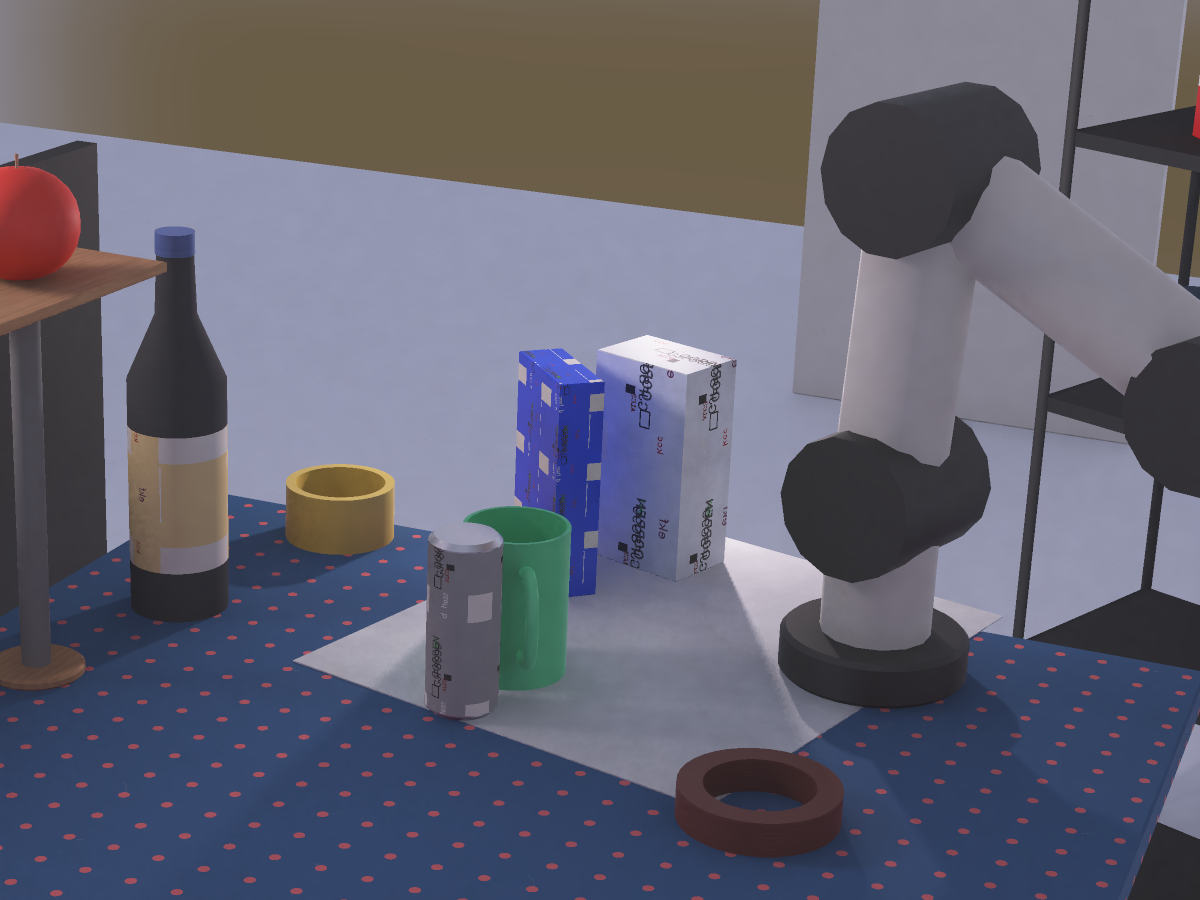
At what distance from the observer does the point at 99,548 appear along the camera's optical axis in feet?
7.364

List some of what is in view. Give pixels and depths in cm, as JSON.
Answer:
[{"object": "box", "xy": [562, 451], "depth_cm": 193.6}, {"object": "bottle", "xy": [177, 452], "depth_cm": 185.7}]

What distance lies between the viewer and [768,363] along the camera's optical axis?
17.385 feet

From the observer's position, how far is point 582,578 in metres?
1.979

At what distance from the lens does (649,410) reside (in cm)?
199.7

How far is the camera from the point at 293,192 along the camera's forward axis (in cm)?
663.3

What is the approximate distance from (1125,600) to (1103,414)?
398mm

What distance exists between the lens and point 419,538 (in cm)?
209.4

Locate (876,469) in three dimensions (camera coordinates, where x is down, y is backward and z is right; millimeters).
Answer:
(14, -1749, 197)

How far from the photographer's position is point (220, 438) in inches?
73.91

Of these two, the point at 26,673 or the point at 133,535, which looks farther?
the point at 133,535

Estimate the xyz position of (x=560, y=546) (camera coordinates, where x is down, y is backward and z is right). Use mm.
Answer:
(70, -1787, -29)

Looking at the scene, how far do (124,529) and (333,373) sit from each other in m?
0.978

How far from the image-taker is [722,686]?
5.997 ft

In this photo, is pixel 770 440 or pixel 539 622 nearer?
pixel 539 622

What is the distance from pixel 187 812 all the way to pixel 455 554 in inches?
10.11

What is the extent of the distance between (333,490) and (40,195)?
511 mm

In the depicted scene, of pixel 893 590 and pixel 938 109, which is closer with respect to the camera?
pixel 938 109
